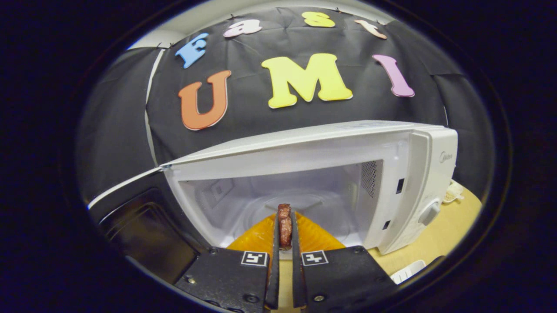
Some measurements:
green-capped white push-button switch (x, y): No green-capped white push-button switch visible
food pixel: (285, 224)
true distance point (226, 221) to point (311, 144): 27.5 cm
